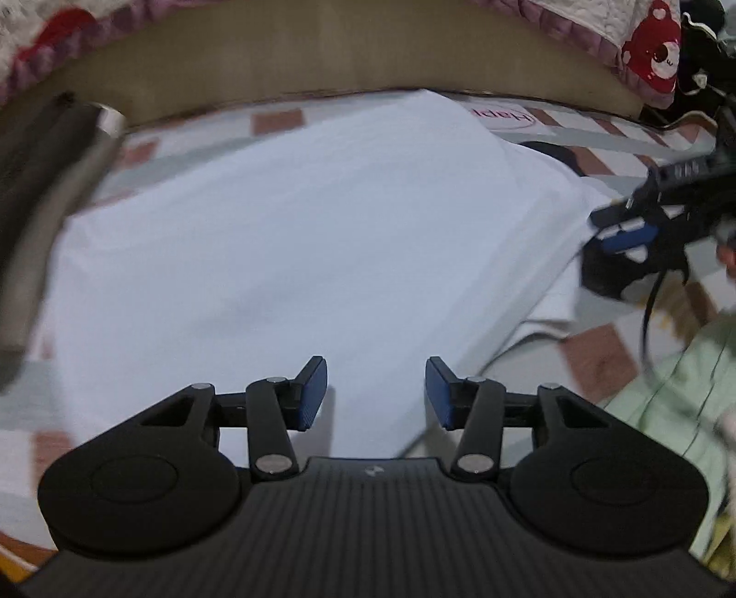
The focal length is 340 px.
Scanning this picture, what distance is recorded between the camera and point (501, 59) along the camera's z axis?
456mm

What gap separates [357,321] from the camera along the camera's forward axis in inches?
8.81

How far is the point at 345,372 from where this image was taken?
20.0 cm

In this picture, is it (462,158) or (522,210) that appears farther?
(462,158)

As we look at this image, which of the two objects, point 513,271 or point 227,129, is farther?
point 227,129

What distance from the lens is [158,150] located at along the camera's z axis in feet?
1.179

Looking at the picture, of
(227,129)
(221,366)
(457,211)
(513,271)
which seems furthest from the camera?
(227,129)

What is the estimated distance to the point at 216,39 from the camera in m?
0.348

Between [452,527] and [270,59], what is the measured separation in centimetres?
53.2

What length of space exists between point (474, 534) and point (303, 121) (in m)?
0.443

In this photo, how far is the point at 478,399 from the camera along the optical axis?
91mm

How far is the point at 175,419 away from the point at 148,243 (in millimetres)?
237

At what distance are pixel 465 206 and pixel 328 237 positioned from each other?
124 millimetres

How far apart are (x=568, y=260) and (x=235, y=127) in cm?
40.9

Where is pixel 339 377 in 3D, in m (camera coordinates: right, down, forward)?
(-0.019, 0.052, 0.198)

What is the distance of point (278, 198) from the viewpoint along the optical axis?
29.6cm

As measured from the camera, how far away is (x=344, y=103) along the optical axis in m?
0.433

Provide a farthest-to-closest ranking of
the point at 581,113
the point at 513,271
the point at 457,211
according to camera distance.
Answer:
the point at 581,113 → the point at 457,211 → the point at 513,271

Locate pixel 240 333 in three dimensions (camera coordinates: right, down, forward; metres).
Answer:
(-0.086, 0.030, 0.215)

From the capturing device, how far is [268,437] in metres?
0.070

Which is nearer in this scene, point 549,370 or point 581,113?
point 549,370

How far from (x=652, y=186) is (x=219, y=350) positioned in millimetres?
318

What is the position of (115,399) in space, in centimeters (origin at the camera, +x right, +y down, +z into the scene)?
(-17.4, 7.5, 17.7)
